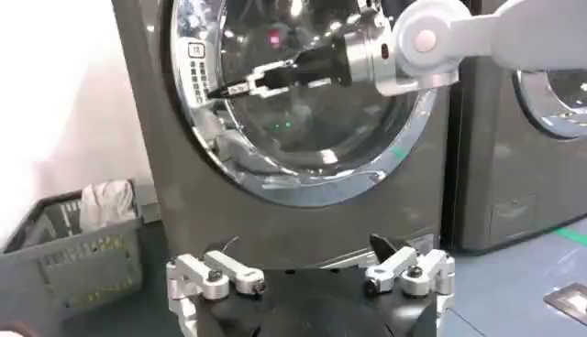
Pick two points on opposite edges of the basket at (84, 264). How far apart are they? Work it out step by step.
Real span ≈ 37.8 cm
Edge pixels: (25, 221), (135, 290)
Span in pixels = √((135 - 25)² + (290 - 221)²) = 130 px
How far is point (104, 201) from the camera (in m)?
1.105
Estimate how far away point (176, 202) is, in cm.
54.7
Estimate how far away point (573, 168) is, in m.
0.898
